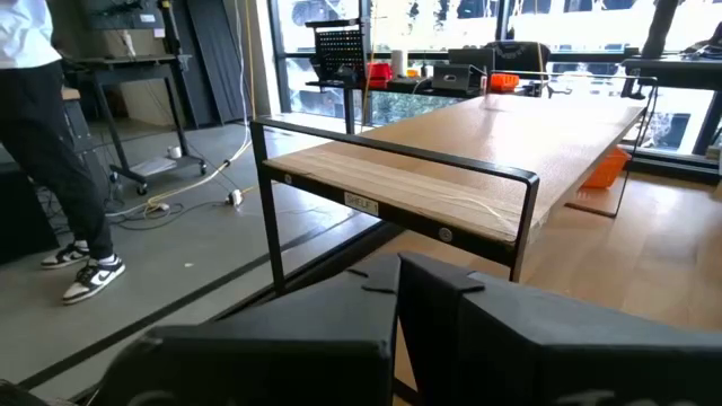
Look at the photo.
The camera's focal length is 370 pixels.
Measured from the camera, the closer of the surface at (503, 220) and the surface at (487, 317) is the surface at (487, 317).
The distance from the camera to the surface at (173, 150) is 3.58 metres.
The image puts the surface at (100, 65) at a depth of 2.59 metres.
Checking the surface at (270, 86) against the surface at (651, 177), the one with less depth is the surface at (651, 177).
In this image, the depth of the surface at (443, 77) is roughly 2.21 metres.
